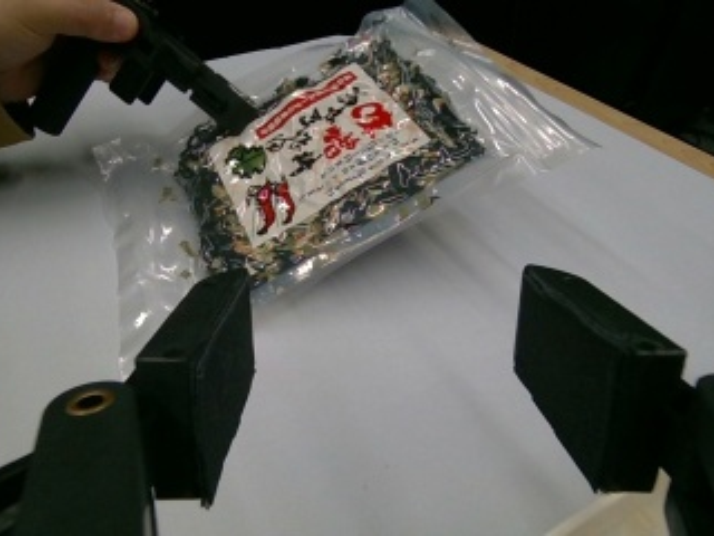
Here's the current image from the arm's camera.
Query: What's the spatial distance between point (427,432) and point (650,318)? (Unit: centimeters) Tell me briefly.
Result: Estimated: 15.4 cm.
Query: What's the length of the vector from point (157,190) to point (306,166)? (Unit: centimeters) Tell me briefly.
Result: It comes to 12.1 cm.
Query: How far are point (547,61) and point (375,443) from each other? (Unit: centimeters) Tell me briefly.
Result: Straight line: 155.1 cm.
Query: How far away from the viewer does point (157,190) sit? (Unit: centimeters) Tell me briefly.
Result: Estimated at 34.3 cm.
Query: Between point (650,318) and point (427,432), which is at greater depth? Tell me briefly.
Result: That's point (650,318).
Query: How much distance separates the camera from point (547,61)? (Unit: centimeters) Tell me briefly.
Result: Roughly 147.5 cm from the viewpoint.
